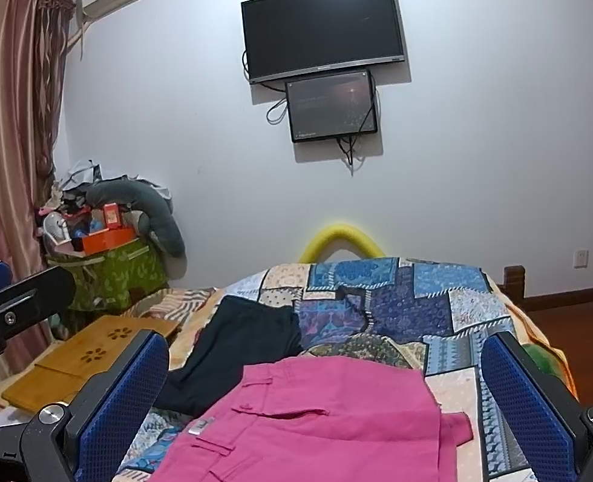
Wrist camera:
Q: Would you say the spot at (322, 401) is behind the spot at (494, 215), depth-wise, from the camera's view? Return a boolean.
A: false
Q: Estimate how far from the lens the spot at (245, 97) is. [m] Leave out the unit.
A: 1.74
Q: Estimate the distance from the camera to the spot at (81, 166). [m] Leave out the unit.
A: 1.97
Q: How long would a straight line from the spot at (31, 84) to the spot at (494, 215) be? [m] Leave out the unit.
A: 2.68
